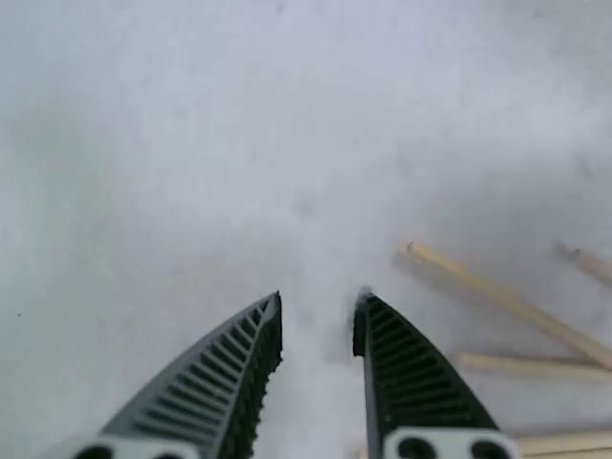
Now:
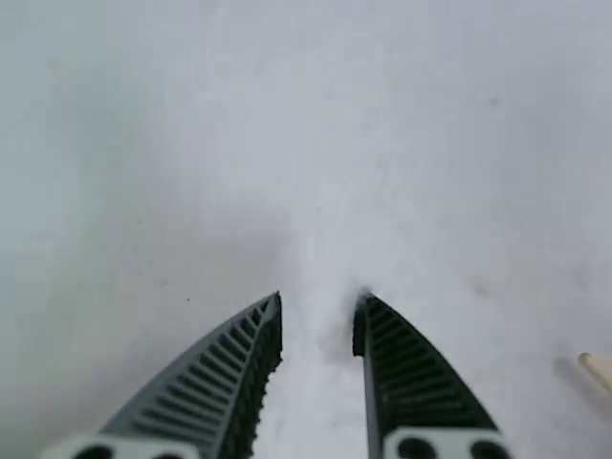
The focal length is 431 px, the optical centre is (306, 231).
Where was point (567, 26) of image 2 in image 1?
out of view
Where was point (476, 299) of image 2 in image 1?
[304, 225]
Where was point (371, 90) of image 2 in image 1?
[151, 40]
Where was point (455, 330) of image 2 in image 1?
[290, 262]
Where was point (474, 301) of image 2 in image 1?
[303, 228]
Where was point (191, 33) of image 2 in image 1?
out of view
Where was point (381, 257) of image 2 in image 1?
[202, 213]
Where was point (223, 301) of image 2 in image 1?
[55, 309]
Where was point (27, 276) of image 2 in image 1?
out of view
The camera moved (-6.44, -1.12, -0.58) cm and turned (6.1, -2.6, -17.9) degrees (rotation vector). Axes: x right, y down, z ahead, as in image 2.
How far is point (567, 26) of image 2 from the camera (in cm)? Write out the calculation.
Same point in image 1: out of view, so can't triangulate
Depth ≈ 21.8 cm
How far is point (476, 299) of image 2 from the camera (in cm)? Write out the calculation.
Same point in image 1: (304, 225)
Lens distortion: small
Without the rotation = (304, 225) rotated by (-6.1, 2.6, 17.9) degrees = (318, 273)
Parallax in x = 318 − 476 = -158 px
Pixels from centre = 318 − 306 = 12 px
Depth = (focal length × move right − pixels from centre × move ahead) / parallax = (431 × (-6.44) − 12 × (-0.58)) / (-158) = (-2775.64 − (-6.96)) / (-158) = -2768.68 / (-158) = 17.5 cm
